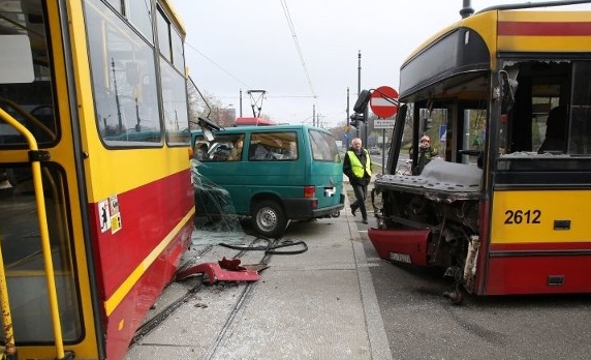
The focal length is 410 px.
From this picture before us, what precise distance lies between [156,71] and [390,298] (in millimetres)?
3223

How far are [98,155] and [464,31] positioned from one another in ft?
10.8

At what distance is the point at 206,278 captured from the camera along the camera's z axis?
15.6 ft

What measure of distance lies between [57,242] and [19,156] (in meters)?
0.49

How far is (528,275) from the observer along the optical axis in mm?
3827

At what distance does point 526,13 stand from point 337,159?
4483 millimetres

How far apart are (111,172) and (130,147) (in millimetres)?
432

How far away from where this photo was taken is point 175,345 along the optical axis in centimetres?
335

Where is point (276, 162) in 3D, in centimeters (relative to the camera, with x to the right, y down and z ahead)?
(-32, -29, 697)

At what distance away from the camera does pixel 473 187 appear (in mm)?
3996

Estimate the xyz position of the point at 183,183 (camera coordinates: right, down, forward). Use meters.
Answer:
(-1.34, 0.04, 4.94)

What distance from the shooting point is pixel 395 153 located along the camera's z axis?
19.7ft

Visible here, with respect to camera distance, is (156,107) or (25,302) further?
(156,107)

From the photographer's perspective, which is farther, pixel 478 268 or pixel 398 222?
pixel 398 222

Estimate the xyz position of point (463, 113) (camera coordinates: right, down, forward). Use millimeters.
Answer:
(2434, -964, 5893)

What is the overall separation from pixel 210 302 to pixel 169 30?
2.96 metres

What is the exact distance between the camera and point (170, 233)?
4.08 metres

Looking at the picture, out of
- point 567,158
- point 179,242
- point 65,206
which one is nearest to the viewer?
point 65,206

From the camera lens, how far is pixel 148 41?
11.6 ft

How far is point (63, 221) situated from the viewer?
2188mm

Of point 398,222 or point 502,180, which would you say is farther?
point 398,222

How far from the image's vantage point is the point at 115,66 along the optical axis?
2.71 m

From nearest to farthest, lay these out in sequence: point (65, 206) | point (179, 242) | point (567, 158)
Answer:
point (65, 206), point (567, 158), point (179, 242)
